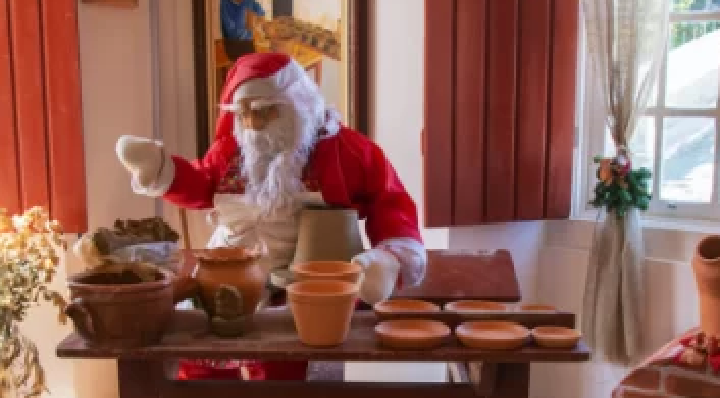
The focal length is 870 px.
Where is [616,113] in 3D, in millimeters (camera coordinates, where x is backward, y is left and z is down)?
(-2902, -849, -281)

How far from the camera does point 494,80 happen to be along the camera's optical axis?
115 inches

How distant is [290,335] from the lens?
1682 millimetres

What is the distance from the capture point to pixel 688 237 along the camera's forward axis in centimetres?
293

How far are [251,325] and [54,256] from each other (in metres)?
1.59

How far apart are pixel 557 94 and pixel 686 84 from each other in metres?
0.45

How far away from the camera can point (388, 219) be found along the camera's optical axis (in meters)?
2.18

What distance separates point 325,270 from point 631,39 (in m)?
1.59

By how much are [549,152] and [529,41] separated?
38 centimetres

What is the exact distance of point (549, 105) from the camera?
9.74 feet

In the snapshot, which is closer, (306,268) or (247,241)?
(306,268)

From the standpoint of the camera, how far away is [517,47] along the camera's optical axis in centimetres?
293

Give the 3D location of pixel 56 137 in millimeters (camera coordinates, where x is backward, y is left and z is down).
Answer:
(-3113, 1087, -217)

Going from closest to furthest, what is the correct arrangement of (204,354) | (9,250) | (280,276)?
(204,354) → (280,276) → (9,250)

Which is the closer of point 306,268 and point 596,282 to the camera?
point 306,268

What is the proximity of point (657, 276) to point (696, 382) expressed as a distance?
525 mm

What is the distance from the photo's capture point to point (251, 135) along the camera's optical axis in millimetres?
2224

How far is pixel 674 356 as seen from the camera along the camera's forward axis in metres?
2.56

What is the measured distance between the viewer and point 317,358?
1611 millimetres

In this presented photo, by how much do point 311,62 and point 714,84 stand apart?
56.0 inches

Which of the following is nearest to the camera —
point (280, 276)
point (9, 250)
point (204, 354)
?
point (204, 354)

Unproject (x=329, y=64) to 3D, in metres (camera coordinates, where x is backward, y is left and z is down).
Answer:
(-3.25, 0.11, -0.50)

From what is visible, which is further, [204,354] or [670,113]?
[670,113]
